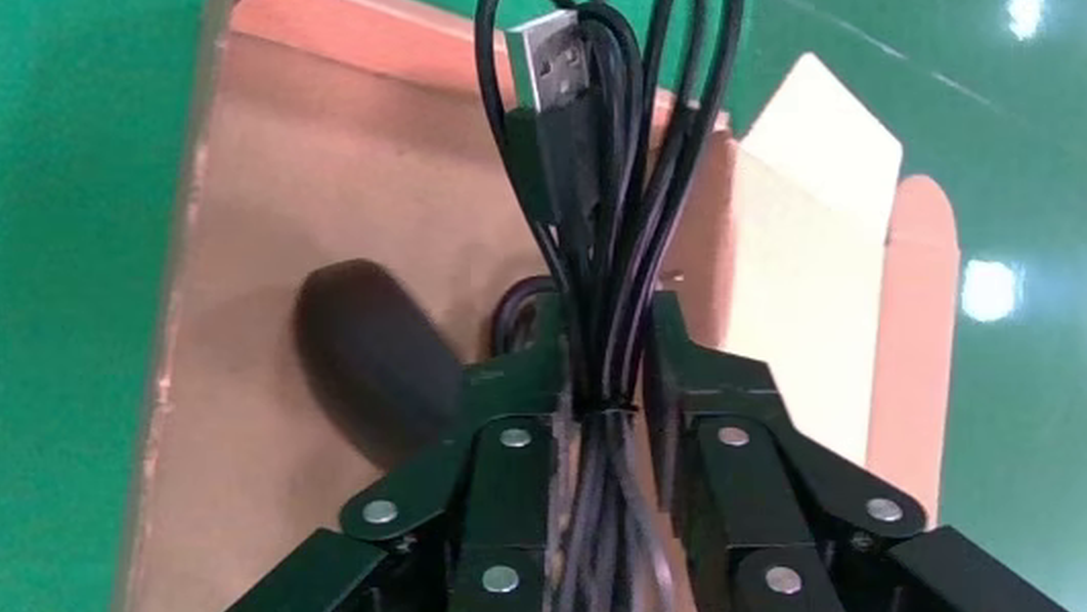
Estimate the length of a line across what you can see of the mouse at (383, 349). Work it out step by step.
Real span ≈ 4.3 cm
Edge pixels: (320, 400), (426, 317)
Span in pixels = √((426 - 320)² + (400 - 317)²) = 135 px
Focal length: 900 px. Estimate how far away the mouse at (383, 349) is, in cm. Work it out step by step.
Depth = focal length · real span / span in pixels = 900 · 4.3 / 135 = 28.7 cm
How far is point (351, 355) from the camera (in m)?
0.275
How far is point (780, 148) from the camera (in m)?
0.365
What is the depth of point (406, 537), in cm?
9.9
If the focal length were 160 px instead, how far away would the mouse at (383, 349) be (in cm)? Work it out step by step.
Depth = focal length · real span / span in pixels = 160 · 4.3 / 135 = 5.1 cm
